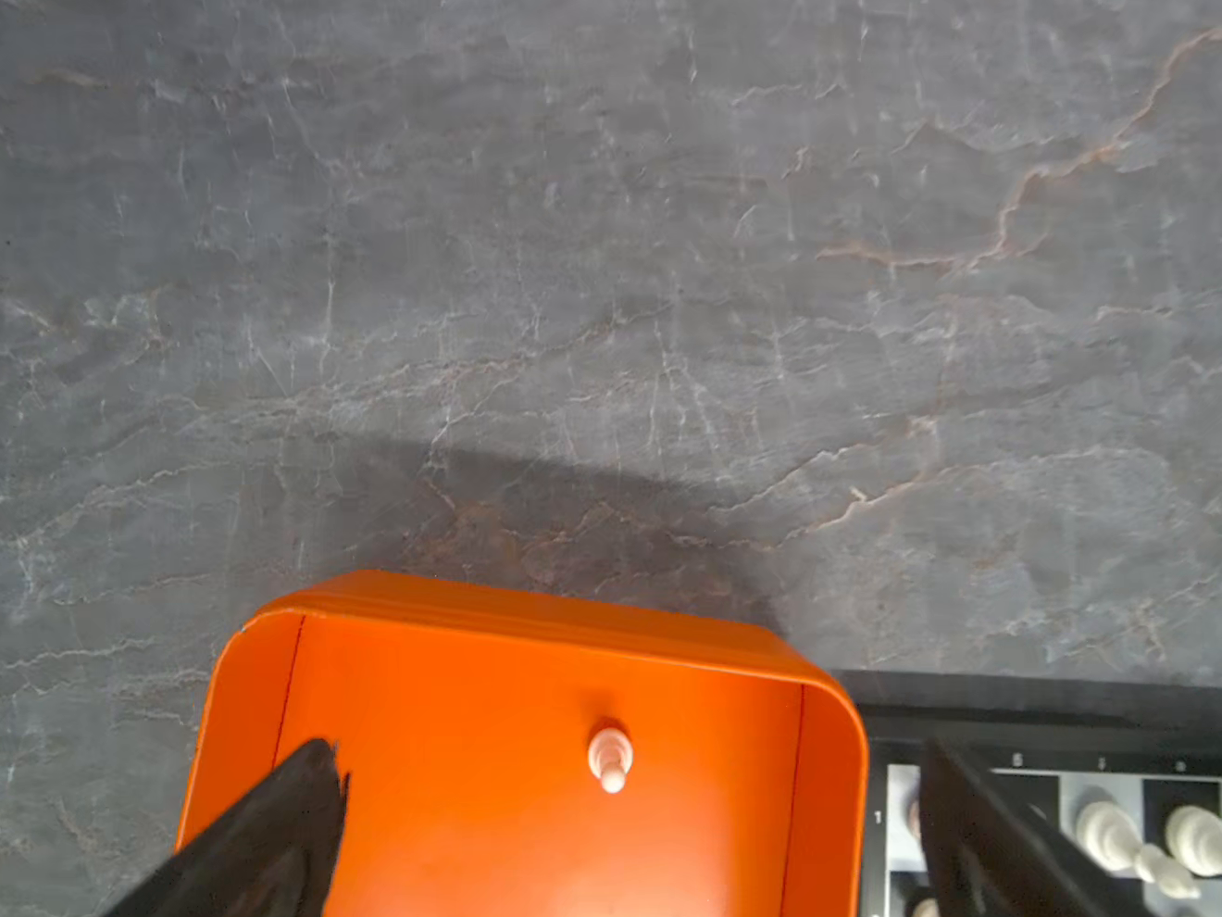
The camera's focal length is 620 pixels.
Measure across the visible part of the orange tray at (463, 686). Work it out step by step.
True span ~ 18.3 cm
Edge pixels: (196, 752), (862, 803)
Span in pixels = sqrt((862 - 196)**2 + (803 - 752)**2) = 668 px
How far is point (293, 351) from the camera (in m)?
0.23
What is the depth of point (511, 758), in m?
0.22
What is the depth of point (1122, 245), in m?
0.26
